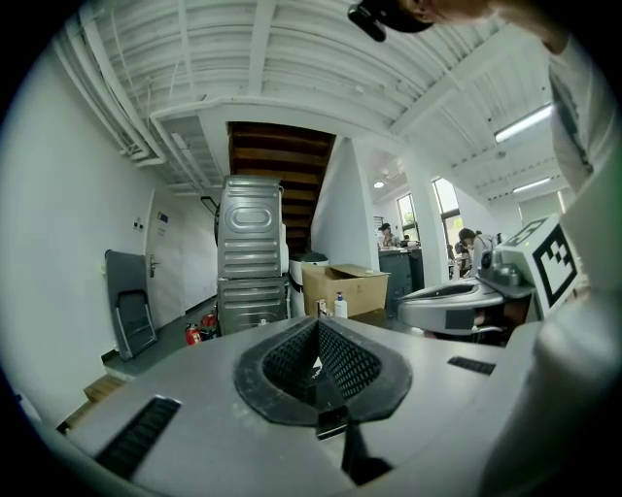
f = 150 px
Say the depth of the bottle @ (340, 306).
It's 0.82 m away.
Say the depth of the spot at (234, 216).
It's 1.00 m away.
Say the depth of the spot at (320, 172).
It's 1.92 m away.
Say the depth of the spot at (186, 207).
It's 2.32 m away.
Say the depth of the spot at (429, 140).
It's 1.52 m away.
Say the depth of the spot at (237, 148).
It's 1.44 m away.
